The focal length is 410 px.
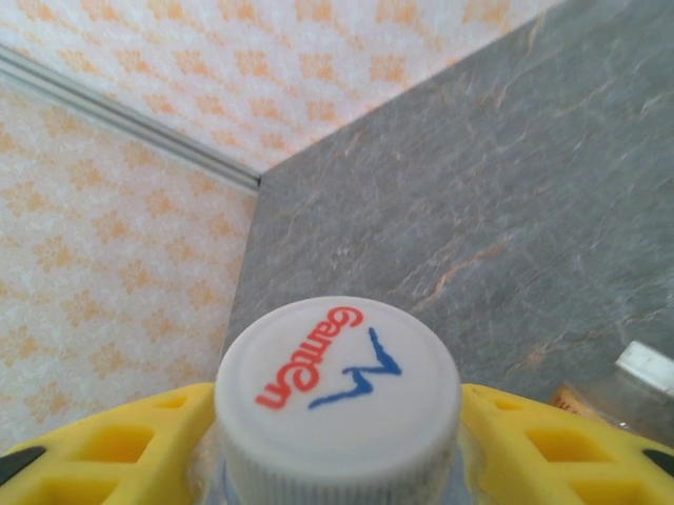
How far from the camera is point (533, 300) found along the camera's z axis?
1.071 ft

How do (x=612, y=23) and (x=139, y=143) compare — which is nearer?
(x=612, y=23)

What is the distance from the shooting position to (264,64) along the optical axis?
0.563m

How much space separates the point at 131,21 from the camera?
52.8cm

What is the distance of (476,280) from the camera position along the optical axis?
372 mm

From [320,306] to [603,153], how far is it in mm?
323

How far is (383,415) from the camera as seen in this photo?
2.74 inches

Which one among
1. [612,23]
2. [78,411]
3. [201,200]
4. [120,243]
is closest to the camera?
[612,23]

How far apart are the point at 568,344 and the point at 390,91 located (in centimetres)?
40.3

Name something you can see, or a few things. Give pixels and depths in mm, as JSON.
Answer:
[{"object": "white cap", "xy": [337, 400], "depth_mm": 72}]

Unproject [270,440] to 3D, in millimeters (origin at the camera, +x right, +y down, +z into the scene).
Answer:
(-11, 31, 66)

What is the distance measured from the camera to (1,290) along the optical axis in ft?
1.935

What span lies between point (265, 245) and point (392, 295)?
0.328 m

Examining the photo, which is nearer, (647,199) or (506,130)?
(647,199)

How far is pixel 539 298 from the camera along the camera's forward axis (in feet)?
1.060

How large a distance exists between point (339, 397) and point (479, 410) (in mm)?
28

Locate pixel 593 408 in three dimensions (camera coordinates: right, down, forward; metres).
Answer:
(0.135, 0.086, 0.219)

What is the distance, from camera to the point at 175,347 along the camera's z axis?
0.735 metres
